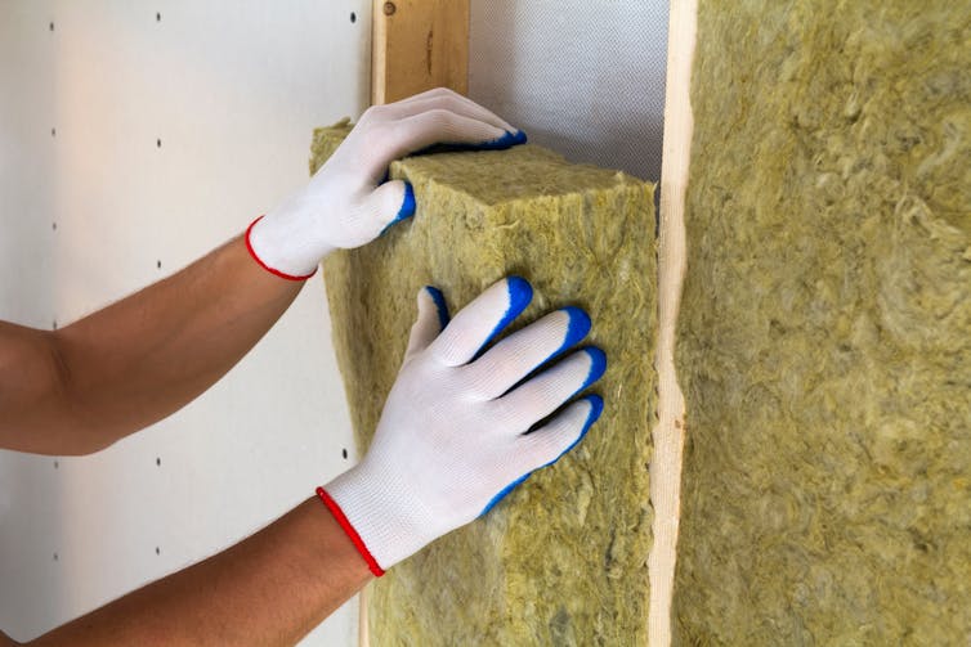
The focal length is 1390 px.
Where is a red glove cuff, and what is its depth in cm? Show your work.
Pixel: (350, 531)
Edges: (318, 488), (380, 575)
Size in the image = √((380 - 318)² + (575 - 488)²) = 107 px
Actual size ≈ 7.8 cm
Distance from the camera = focal length · actual size / size in the image = 1390 · 7.8 / 107 = 101.3 cm
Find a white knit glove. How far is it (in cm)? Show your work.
Pixel: (466, 421)
Edges: (356, 544), (569, 308)
Size in the image = √((569 - 356)² + (544 - 308)²) = 318 px
Actual size ≈ 22.5 cm
Distance from the camera = focal length · actual size / size in the image = 1390 · 22.5 / 318 = 98.3 cm
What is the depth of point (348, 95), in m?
1.362
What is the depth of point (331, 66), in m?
1.375
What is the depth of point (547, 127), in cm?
125.5
